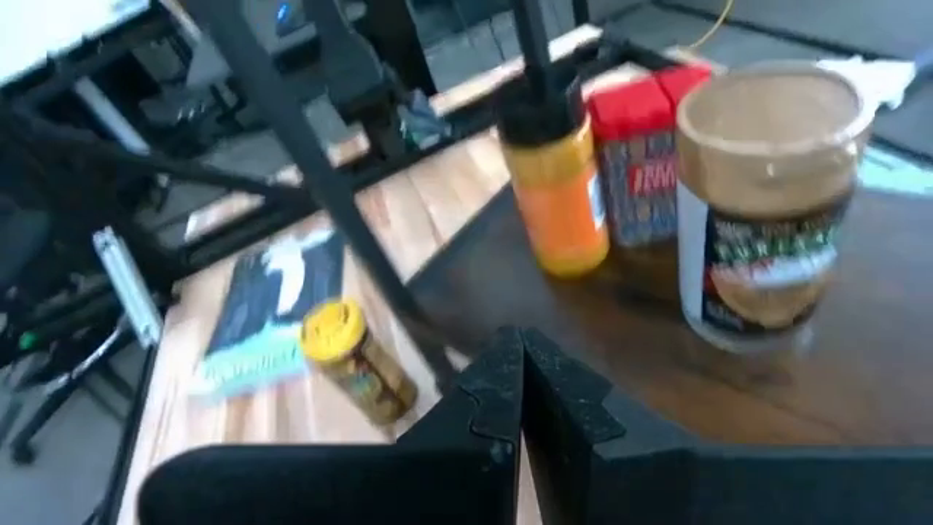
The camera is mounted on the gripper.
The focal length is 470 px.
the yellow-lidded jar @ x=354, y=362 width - 4.0 cm
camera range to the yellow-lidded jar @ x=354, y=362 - 32.8 cm
